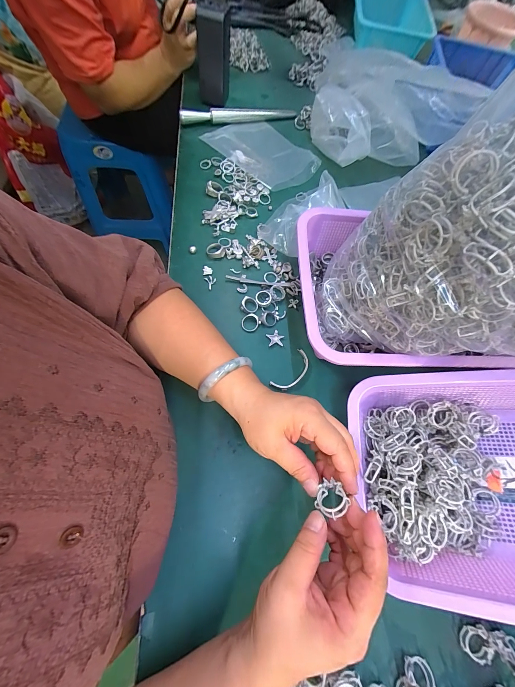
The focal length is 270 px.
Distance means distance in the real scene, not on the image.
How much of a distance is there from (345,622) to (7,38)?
5.330 feet

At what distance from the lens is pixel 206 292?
0.39m

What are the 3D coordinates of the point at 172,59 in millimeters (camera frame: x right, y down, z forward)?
(-176, -588, 555)

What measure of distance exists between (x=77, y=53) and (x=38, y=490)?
2.630ft

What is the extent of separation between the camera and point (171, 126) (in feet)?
2.52

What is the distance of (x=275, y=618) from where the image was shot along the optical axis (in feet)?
0.59

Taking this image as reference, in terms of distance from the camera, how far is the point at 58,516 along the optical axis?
0.551 ft

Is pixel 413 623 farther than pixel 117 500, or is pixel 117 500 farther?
pixel 413 623

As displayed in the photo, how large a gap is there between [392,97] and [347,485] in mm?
655

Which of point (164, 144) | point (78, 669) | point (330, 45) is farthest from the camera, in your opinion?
point (164, 144)

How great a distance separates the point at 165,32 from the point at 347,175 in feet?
1.37

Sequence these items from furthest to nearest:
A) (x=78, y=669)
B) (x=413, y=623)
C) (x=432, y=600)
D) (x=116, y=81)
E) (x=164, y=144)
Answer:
(x=164, y=144), (x=116, y=81), (x=413, y=623), (x=432, y=600), (x=78, y=669)

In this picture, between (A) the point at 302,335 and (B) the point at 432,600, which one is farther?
(A) the point at 302,335

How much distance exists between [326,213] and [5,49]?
1354 mm

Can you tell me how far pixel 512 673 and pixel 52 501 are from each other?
0.45 metres

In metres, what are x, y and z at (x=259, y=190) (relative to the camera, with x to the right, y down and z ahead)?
(0.003, -0.270, 0.472)

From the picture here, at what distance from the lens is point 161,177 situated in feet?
3.09

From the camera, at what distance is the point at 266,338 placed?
0.37 m

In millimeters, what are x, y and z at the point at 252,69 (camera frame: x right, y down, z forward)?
(-11, -631, 616)

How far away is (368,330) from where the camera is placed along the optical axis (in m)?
0.31

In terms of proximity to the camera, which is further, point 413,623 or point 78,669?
point 413,623

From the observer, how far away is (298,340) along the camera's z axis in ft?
1.23

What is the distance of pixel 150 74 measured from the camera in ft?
1.90
